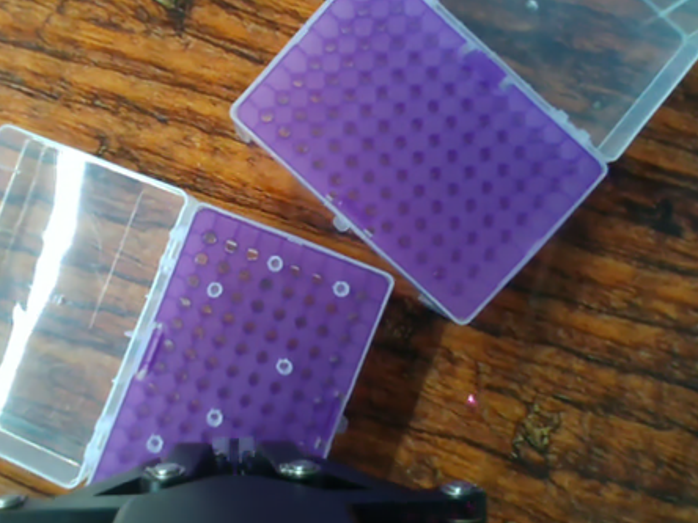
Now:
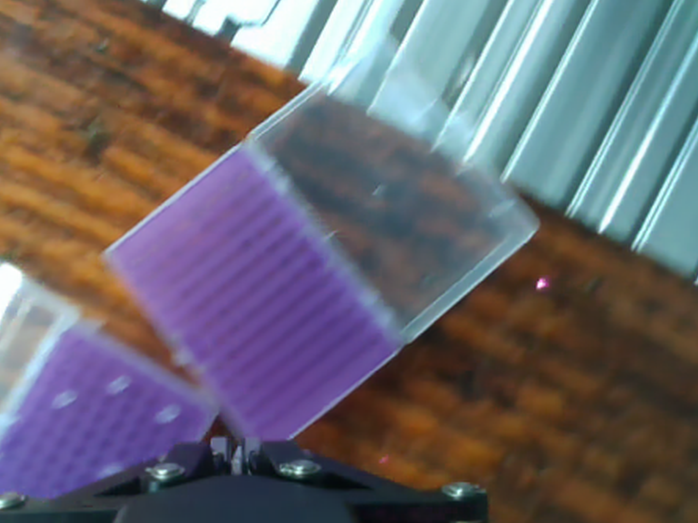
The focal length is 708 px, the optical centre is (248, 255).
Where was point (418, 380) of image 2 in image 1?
[604, 223]
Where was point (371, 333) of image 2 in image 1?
[568, 159]
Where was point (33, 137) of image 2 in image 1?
[105, 9]
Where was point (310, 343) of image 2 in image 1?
[495, 180]
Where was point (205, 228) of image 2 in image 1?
[346, 61]
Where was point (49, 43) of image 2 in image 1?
out of view
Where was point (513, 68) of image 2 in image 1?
out of view
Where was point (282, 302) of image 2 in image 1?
[453, 136]
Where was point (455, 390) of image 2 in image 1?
[648, 227]
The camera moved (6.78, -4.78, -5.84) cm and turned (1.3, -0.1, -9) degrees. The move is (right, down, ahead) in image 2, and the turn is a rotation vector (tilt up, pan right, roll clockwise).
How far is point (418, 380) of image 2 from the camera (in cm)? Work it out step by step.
In image 1: (604, 223)
Lens distortion: small
Corrected for the turn = (604, 223) rotated by (-1.3, 0.1, 9) degrees = (605, 295)
Disparity in x = 605 - 418 = 187 px
Pixels from centre = 605 - 248 = 357 px
Depth = (focal length * move right - pixels from centre * move ahead) / disparity = (708 * 6.78 - 357 * (-5.84)) / 187 = (4800.24 - (-2084.88)) / 187 = 6885.12 / 187 = 36.8 cm
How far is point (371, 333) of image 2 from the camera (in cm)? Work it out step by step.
In image 1: (568, 159)
Lens distortion: small
Corrected for the turn = (568, 159) rotated by (-1.3, 0.1, 9) degrees = (579, 226)
Disparity in x = 579 - 371 = 208 px
Pixels from centre = 579 - 248 = 331 px
Depth = (focal length * move right - pixels from centre * move ahead) / disparity = (708 * 6.78 - 331 * (-5.84)) / 208 = (4800.24 - (-1933.04)) / 208 = 6733.28 / 208 = 32.4 cm
